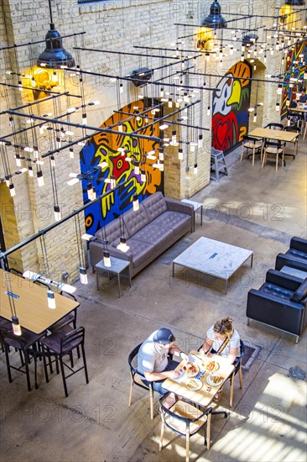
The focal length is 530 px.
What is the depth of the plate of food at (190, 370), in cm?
655.9
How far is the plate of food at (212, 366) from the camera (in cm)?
665.2
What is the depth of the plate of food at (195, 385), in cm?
636.7
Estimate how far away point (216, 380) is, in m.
6.44
